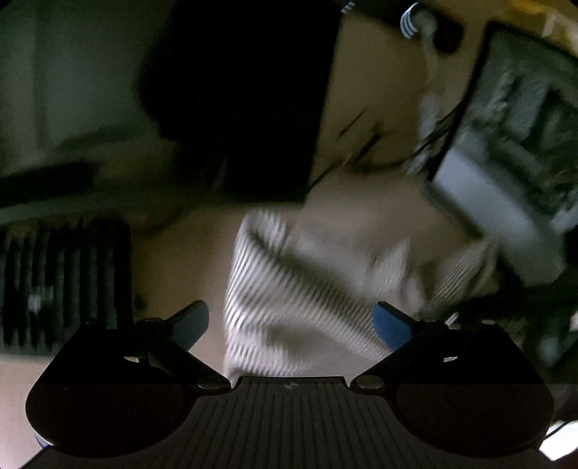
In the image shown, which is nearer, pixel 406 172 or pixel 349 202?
pixel 349 202

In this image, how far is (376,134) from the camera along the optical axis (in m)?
0.470

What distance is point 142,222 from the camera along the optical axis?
315 mm

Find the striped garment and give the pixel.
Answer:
(289,289)

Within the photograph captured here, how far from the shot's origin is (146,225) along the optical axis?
12.32 inches

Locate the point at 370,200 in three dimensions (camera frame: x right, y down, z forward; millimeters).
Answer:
(138, -70, 455)

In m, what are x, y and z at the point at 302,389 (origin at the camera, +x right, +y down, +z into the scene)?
(0.003, 0.037, 0.061)

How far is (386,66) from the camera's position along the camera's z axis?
0.378m

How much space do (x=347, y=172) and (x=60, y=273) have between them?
1.550 feet

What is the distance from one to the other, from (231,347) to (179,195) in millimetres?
139

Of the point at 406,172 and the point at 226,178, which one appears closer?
the point at 226,178

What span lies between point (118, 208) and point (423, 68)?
0.530 meters

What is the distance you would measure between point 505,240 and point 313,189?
346 mm

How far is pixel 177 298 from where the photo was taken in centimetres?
25.5

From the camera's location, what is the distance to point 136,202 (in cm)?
20.4

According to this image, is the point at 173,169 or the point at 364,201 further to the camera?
the point at 364,201

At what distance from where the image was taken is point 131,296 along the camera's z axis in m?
0.218

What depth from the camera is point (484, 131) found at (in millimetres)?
364
